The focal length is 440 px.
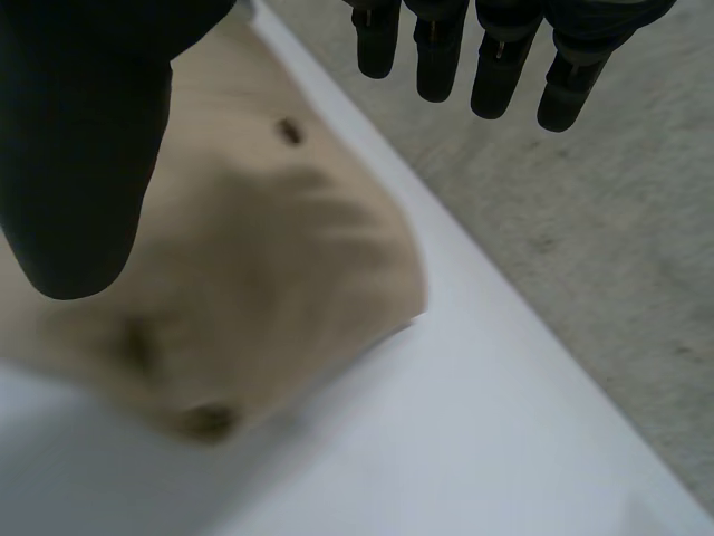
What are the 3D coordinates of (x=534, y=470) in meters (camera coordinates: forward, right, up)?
(0.303, 0.126, -0.143)

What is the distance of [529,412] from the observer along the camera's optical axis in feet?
1.19

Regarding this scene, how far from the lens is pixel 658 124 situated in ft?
1.72

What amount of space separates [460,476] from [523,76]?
544 millimetres

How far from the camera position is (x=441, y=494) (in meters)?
0.22

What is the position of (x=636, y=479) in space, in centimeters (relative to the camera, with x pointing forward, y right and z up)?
(43.1, 28.0, -21.3)

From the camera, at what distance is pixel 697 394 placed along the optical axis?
1.717 feet

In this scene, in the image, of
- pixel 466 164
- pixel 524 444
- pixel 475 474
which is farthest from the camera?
pixel 466 164

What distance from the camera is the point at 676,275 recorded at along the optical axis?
0.53 meters

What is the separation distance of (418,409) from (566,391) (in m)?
0.28

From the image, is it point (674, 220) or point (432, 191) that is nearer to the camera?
point (674, 220)

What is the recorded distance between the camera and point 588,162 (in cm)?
56.6

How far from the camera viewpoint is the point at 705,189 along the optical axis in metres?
0.51

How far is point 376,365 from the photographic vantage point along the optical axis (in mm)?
262

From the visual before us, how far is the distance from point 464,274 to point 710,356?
31.1 centimetres

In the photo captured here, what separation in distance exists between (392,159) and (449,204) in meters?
0.11

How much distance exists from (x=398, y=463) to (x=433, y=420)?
1.97 inches

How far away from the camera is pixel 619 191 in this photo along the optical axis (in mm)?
550

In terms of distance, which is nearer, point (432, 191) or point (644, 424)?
point (644, 424)

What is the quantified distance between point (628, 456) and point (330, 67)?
704mm

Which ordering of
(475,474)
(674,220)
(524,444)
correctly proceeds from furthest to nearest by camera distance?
(674,220), (524,444), (475,474)

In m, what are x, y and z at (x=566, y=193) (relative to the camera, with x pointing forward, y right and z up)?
(0.582, 0.283, 0.094)

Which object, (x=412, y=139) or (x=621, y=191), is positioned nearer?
(x=621, y=191)
